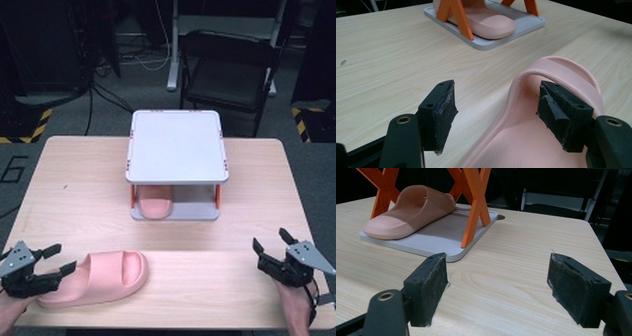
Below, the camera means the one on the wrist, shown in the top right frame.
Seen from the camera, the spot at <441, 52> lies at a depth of 29.2 cm.
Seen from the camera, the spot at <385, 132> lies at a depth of 16.8 cm.
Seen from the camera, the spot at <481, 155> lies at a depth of 15.7 cm.
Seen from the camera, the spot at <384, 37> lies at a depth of 32.1 cm.
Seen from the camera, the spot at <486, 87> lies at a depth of 22.8 cm.
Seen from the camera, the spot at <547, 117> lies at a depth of 8.4 cm.
